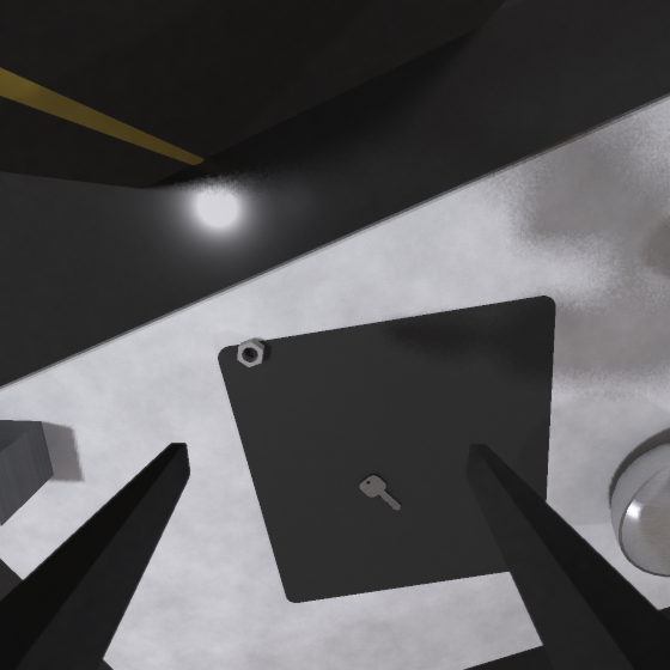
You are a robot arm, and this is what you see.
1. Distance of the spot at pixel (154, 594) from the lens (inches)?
15
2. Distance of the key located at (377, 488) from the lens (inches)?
13
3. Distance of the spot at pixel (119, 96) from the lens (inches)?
20
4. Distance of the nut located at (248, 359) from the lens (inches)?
12
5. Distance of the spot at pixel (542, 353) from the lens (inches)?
12
